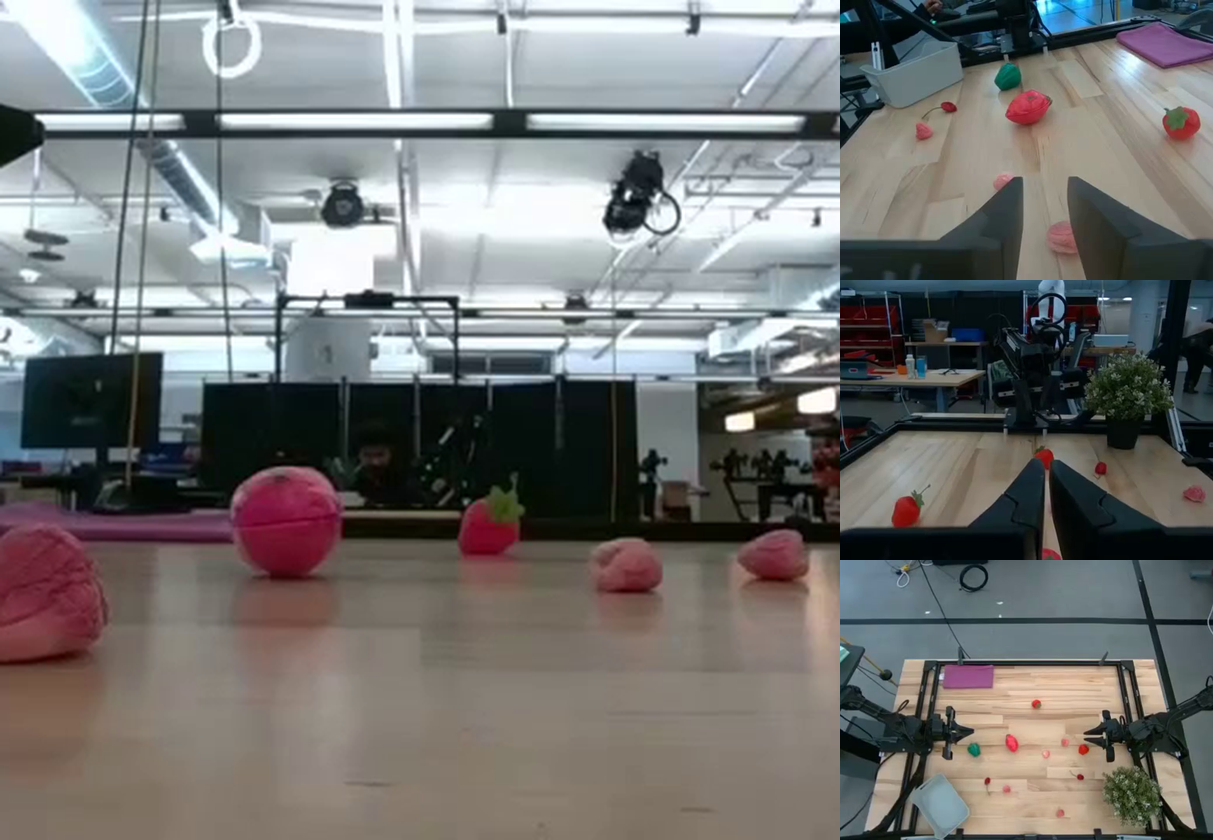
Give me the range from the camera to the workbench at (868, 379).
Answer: about 207 cm
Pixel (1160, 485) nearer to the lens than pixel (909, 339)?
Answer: yes
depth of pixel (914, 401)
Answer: about 343 cm
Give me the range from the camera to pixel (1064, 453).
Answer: about 62 cm
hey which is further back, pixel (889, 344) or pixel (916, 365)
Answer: pixel (889, 344)
